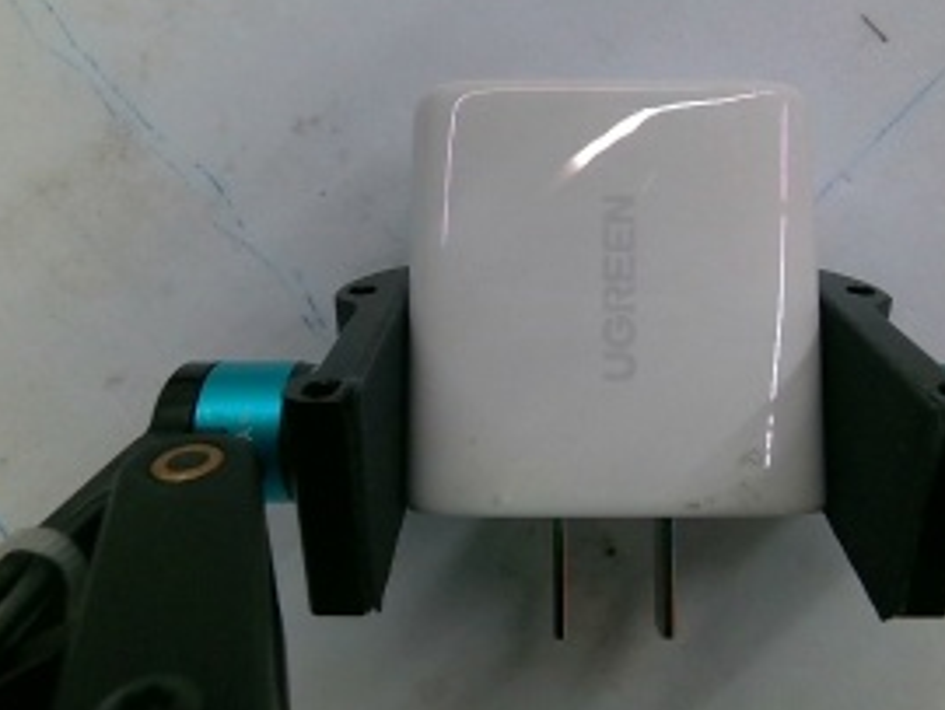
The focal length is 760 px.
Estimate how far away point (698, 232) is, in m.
0.080
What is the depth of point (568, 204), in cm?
8.1
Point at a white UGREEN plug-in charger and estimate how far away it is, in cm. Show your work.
Position in the image: (614, 274)
Opposite edges: (616, 85), (616, 515)
Apparent size = 515 - 85 = 430 px
Actual size ≈ 4.5 cm
Depth = focal length × actual size / apparent size = 760 × 4.5 / 430 = 8.0 cm
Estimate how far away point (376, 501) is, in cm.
7.2
